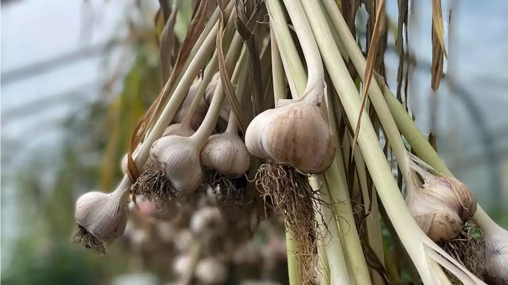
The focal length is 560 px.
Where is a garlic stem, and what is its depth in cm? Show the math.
Location: (209, 73)
Edge pixels: (187, 124), (233, 14)
Span in pixels = √((233 − 187)² + (124 − 14)²) = 119 px
Actual span ≈ 11.9 cm
Distance = focal length × actual span ÷ span in pixels = 560 × 11.9 ÷ 119 = 56.0 cm
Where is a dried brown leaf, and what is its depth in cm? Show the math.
Location: (436, 61)
Edge pixels: (433, 21), (436, 90)
Span in pixels = √((436 − 433)² + (90 − 21)²) = 69 px
Actual span ≈ 6.3 cm
Distance = focal length × actual span ÷ span in pixels = 560 × 6.3 ÷ 69 = 51.1 cm
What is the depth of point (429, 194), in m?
0.420
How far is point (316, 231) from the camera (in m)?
0.442
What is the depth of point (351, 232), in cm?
43.2
